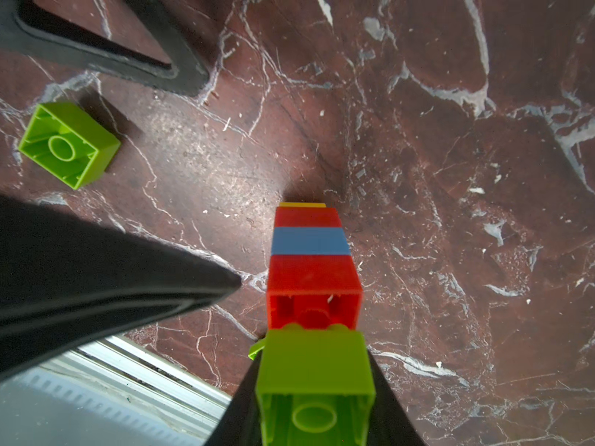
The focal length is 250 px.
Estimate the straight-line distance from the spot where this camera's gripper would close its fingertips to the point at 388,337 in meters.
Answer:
0.172

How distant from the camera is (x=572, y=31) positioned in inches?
4.88

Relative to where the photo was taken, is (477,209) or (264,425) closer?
(264,425)

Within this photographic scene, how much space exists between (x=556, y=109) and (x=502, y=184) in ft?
0.159

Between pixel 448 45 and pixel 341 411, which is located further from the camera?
pixel 448 45

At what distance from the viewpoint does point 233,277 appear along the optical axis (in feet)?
0.232

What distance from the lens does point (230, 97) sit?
0.491 feet

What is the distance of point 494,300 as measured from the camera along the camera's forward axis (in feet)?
0.692

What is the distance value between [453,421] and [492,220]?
26.7 centimetres

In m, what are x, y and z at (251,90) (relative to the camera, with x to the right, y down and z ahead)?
(-0.026, -0.072, 0.147)

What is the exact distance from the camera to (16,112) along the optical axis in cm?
16.0

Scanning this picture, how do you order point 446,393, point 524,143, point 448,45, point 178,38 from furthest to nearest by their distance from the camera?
point 446,393, point 524,143, point 448,45, point 178,38

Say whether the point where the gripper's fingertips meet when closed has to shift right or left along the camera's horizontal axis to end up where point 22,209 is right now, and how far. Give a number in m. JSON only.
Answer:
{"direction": "left", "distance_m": 0.041}

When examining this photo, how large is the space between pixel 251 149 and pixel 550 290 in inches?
10.59

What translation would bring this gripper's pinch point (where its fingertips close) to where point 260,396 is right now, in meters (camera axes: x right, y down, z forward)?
(-0.017, -0.006, -0.027)

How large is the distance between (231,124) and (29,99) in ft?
0.387

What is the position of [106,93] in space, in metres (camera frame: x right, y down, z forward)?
(-0.111, -0.071, 0.153)

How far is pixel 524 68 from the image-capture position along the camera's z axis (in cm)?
13.3

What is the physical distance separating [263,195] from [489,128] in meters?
0.151

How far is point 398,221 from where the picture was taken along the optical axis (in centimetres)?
18.1

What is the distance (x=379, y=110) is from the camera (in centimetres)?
14.7

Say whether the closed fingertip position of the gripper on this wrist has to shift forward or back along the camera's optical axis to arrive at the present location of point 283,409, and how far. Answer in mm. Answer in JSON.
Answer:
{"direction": "back", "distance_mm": 18}

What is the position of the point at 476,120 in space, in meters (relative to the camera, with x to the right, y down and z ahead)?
(0.110, -0.059, 0.147)

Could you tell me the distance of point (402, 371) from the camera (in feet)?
0.854

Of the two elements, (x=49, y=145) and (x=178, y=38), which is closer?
(x=178, y=38)

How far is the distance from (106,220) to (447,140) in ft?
0.796

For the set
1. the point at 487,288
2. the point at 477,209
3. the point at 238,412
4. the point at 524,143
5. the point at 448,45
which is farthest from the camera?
the point at 487,288
